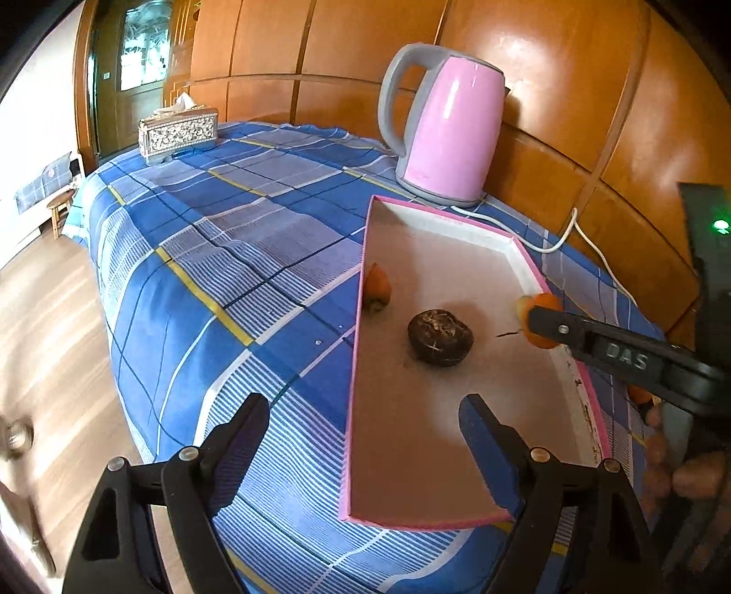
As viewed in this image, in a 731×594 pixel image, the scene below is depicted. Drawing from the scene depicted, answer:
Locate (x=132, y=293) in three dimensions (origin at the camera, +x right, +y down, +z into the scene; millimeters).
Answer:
(-216, -23, 197)

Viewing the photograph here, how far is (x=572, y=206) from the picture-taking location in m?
0.404

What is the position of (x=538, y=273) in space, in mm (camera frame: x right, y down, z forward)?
(189, -49, 257)

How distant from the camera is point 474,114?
28.5 cm

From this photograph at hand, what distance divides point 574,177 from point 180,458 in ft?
2.072

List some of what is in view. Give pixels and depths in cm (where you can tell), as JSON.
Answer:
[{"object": "tissue box", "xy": [178, 133], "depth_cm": 37.2}, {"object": "dark fruit", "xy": [440, 337], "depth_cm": 17.3}, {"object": "held orange", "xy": [539, 302]}]

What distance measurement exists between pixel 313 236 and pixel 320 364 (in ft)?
0.481

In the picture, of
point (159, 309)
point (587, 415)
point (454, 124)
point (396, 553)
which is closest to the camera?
point (396, 553)

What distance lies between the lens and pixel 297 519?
12.9 centimetres

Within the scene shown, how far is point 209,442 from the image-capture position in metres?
0.072

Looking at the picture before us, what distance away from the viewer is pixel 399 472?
0.439ft

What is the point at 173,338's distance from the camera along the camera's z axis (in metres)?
0.174

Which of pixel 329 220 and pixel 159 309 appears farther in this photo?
pixel 329 220

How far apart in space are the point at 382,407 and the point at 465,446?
57mm

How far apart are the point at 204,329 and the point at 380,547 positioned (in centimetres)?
18.0

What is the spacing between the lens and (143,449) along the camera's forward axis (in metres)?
0.178

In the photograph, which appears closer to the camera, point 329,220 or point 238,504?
point 238,504

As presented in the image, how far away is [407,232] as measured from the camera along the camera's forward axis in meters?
0.299
